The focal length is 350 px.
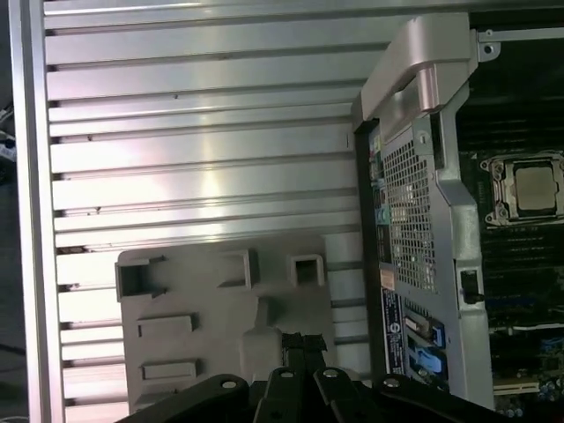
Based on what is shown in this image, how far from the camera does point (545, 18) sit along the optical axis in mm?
214

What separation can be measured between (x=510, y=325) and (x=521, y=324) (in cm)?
1.1

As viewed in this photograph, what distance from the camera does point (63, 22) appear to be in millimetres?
377

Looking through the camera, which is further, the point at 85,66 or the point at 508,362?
the point at 85,66

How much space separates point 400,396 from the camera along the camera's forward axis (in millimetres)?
108

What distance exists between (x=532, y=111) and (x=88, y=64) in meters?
0.480

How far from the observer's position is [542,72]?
0.290 meters

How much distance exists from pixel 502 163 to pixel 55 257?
482 mm

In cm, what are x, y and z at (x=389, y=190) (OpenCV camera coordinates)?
(9.7, -2.3, 31.1)

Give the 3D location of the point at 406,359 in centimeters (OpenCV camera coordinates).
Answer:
(12.6, 14.2, 34.6)

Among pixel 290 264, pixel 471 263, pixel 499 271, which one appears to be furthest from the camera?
pixel 499 271

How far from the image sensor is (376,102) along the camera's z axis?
0.936 ft

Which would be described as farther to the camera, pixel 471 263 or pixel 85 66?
pixel 85 66

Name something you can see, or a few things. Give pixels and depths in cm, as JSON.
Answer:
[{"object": "processor socket", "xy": [529, 189], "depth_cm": 35.5}]

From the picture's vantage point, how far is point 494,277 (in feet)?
1.172

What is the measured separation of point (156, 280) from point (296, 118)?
22.7 centimetres

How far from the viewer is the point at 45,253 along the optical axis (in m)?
0.366

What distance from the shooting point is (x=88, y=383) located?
0.363 meters
